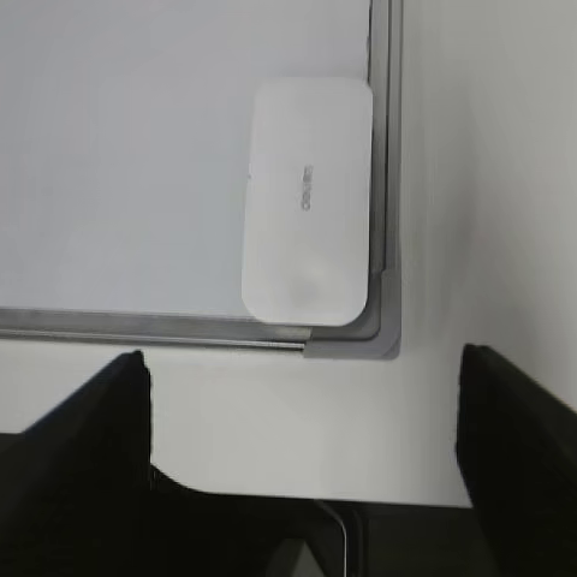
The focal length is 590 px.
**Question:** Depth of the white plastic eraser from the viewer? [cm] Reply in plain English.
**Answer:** The white plastic eraser sits 29.9 cm from the camera.

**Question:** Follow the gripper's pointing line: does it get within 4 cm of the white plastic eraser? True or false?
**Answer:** True

